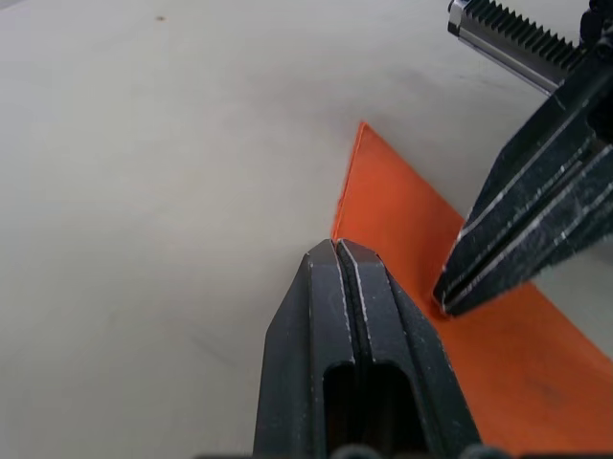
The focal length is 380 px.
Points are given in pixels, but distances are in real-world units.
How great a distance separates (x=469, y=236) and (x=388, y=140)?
0.058 meters

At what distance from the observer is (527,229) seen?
0.085 m

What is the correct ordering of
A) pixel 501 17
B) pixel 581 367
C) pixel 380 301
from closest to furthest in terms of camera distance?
pixel 380 301, pixel 581 367, pixel 501 17

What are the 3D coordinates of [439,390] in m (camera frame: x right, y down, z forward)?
(0.020, 0.024, 0.056)

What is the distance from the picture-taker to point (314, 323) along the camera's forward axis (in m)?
0.062

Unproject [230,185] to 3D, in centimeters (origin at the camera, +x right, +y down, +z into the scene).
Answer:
(-2.5, -1.4, 12.2)

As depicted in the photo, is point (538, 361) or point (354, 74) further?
point (354, 74)

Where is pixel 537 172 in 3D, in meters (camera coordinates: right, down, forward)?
(0.053, -0.013, 0.085)

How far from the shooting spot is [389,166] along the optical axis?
127 mm

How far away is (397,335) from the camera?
0.202 ft

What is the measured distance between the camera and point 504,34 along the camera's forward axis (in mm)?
120

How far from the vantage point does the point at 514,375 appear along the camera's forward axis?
8.8 centimetres

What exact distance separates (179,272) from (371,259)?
0.185ft

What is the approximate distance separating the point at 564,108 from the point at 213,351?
10.1cm

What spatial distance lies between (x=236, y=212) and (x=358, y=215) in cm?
3.7

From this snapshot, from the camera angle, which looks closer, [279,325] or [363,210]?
[279,325]

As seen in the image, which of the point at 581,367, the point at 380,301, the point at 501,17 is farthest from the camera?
the point at 501,17

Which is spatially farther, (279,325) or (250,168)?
(250,168)

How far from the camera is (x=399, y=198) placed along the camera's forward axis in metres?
0.117

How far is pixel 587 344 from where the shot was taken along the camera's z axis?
9.4 centimetres

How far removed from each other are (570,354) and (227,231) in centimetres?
9.6

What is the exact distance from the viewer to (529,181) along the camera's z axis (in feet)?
0.282

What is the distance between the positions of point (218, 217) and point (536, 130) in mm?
88
